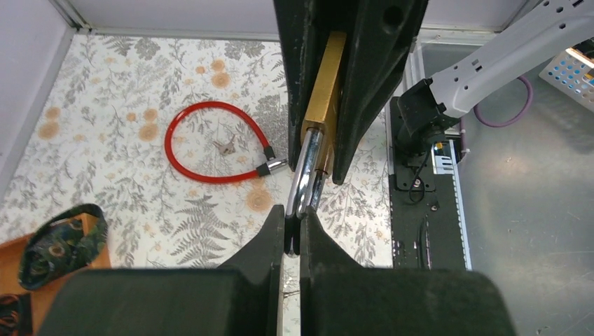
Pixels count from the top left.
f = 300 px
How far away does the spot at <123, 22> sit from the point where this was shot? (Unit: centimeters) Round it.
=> 71 cm
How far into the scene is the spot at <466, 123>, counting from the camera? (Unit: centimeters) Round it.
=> 60 cm
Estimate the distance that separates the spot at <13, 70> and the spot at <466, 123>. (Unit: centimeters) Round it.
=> 91 cm
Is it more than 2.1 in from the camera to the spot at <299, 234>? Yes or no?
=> yes
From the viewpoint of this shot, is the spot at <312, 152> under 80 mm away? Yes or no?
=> no
